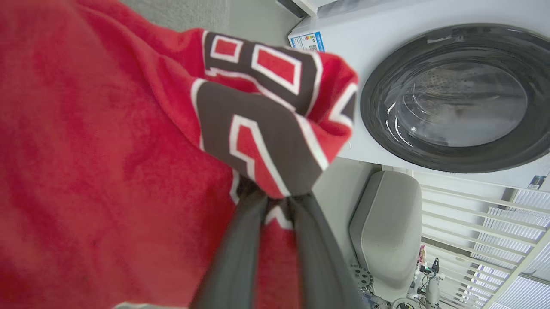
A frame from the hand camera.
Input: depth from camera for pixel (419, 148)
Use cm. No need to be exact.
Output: Its depth is about 66 cm.
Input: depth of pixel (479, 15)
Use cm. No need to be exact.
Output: 37 cm from the camera.
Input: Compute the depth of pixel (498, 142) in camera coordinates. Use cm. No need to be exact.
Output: Pixel (498, 142) sits about 52 cm away.
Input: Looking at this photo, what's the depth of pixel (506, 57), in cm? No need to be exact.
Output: Looks like 39 cm.
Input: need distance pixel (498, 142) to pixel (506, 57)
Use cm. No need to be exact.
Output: Looks like 25 cm.
